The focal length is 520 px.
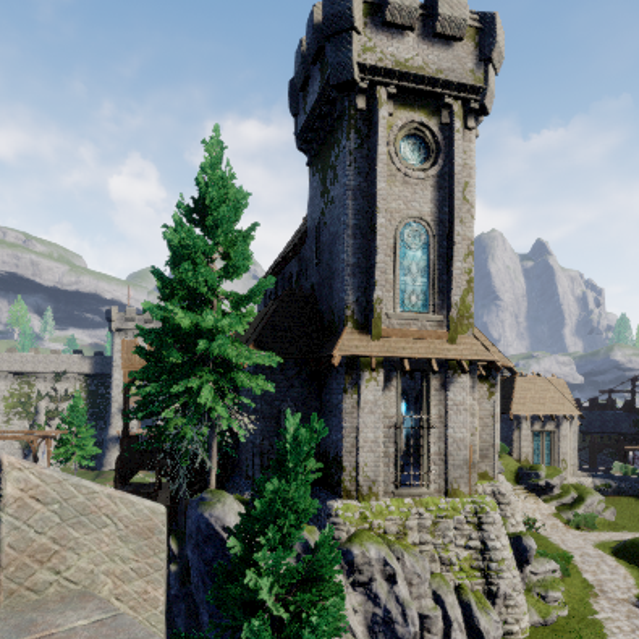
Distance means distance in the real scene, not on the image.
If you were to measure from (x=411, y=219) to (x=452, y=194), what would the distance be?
6.50ft

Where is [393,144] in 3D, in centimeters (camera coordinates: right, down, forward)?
(303, -700, 2203)

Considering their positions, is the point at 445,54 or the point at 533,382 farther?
the point at 533,382

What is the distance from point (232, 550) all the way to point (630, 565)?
2658cm

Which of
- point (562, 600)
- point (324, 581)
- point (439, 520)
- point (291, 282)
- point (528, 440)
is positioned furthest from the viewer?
point (528, 440)

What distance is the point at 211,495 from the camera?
672 inches

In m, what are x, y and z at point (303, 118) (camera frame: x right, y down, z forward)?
(-0.80, -9.57, 26.23)

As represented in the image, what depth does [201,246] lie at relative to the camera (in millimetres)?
17285

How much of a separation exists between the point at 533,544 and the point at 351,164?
1704cm

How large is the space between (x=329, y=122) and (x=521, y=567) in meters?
20.3

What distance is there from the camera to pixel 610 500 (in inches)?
1696

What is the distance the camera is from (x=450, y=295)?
70.4 feet

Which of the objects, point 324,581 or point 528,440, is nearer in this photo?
point 324,581

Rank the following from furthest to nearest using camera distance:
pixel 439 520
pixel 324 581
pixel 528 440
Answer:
pixel 528 440 > pixel 439 520 > pixel 324 581

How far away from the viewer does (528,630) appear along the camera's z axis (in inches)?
754

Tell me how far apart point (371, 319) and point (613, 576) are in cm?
1787

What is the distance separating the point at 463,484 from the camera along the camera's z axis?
20.7m

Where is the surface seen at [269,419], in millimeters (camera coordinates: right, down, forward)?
(-2167, 4395, 21991)

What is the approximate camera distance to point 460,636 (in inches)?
683

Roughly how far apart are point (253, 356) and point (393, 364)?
6.15 meters

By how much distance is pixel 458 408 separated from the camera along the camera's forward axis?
21012 mm

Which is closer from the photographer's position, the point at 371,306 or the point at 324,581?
the point at 324,581

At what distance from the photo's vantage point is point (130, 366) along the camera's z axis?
41.2 meters
